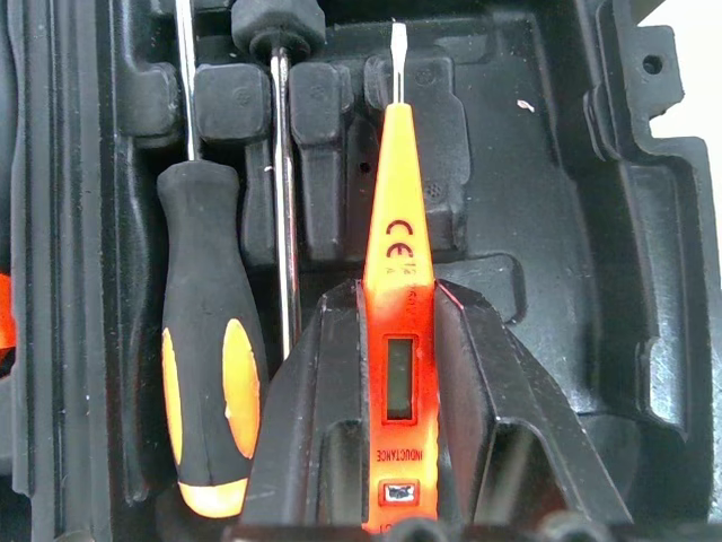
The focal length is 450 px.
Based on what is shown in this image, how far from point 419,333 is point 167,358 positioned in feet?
0.188

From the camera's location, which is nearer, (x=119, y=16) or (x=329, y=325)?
(x=329, y=325)

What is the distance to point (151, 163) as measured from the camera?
0.362ft

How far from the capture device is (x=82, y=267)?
10.0 centimetres

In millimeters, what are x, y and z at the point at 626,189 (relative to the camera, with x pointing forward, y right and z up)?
(106, 65, 21)

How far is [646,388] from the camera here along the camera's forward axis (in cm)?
10.3

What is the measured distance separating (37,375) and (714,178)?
18.1cm

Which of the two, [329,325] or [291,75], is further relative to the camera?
[291,75]

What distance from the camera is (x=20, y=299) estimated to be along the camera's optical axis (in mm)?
97

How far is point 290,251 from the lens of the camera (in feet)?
0.357

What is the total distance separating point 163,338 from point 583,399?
108mm

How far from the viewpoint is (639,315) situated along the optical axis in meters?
0.106

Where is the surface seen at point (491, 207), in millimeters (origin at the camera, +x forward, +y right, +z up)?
(122, 37, 18)

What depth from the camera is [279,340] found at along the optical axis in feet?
0.362

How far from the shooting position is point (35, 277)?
99 millimetres

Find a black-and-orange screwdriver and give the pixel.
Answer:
(209, 374)

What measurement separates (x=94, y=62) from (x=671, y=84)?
0.136 metres
